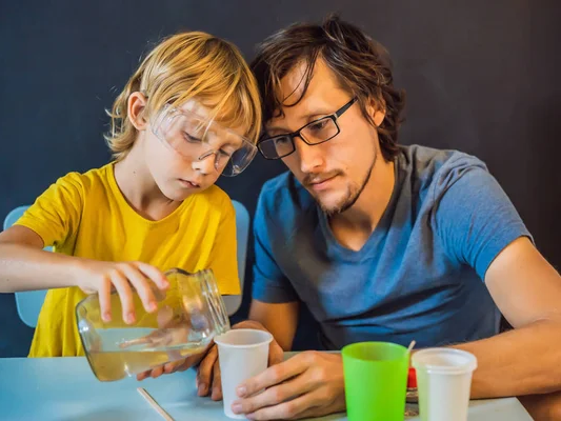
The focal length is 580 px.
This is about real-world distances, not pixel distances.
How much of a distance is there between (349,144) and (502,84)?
2.31 ft

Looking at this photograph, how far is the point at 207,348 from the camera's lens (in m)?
1.18

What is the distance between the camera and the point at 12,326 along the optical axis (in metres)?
1.88

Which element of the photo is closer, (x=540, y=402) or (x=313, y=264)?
(x=540, y=402)

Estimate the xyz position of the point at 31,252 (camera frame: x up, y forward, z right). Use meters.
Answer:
(-0.08, 1.12, -0.48)

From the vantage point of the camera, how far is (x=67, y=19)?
5.80 ft

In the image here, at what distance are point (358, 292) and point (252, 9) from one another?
0.93 meters

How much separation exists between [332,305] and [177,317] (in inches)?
24.9

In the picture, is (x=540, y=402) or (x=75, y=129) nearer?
(x=540, y=402)

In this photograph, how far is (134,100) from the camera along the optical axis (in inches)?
56.0

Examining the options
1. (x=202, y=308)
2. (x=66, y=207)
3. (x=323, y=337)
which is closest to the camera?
(x=202, y=308)

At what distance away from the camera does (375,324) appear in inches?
59.9

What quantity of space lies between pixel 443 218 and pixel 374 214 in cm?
20

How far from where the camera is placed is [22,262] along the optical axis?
111cm

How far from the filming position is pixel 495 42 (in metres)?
1.83

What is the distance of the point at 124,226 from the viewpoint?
4.93 ft

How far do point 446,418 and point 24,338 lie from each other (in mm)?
1502

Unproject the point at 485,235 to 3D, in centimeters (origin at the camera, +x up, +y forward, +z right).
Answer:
(-5, 129, 45)

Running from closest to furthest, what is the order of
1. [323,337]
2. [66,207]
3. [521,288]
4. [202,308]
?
1. [202,308]
2. [521,288]
3. [66,207]
4. [323,337]

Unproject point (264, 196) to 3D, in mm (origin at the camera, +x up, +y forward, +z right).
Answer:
(41, 1678, -45)

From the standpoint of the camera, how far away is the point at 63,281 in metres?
1.06

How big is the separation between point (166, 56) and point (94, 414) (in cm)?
82

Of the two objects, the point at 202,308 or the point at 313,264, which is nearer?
the point at 202,308
